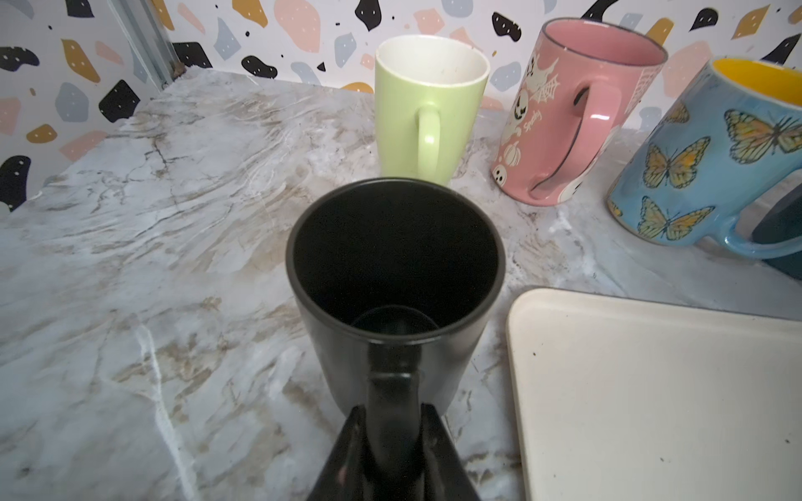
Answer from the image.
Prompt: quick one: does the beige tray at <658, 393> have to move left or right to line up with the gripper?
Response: left

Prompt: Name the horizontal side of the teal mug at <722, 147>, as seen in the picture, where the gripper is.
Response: left

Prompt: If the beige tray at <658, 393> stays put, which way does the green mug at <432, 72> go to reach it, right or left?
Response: right

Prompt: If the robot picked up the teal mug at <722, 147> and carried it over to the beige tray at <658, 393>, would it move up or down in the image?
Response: down

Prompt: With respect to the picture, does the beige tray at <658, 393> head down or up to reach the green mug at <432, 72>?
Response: up

